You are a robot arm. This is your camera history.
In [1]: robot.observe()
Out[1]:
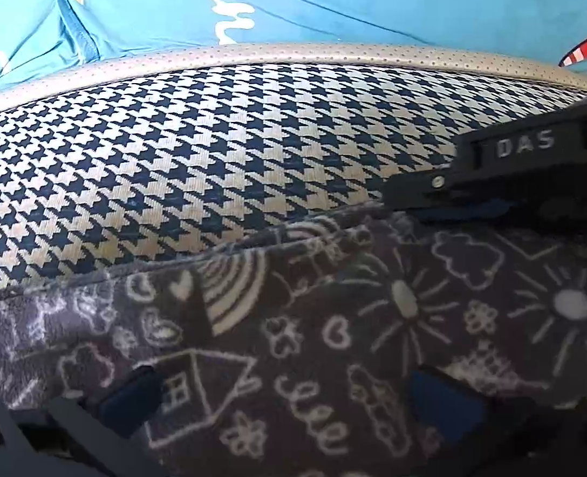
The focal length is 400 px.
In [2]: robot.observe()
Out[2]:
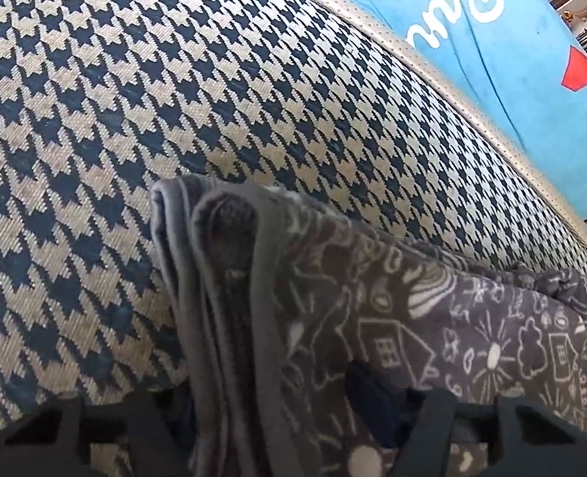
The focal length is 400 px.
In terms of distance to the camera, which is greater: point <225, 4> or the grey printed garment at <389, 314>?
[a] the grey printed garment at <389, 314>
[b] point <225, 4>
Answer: b
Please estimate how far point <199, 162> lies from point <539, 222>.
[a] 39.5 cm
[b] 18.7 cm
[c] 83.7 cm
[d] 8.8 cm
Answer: a
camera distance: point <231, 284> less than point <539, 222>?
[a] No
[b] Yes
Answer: b
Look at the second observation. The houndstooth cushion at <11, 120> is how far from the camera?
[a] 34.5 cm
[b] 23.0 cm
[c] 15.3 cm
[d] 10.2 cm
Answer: c
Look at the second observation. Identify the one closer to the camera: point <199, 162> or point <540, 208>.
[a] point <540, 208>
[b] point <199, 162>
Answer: b
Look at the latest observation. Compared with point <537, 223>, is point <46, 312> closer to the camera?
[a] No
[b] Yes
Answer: b
